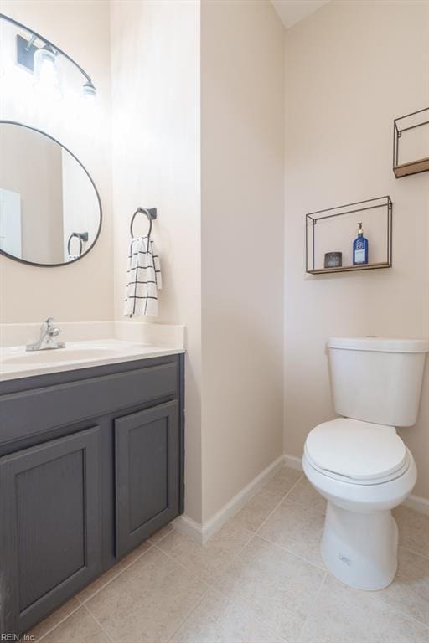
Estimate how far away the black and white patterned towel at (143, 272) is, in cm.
136.3
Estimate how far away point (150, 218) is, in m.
1.425
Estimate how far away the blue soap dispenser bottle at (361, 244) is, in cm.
155.9
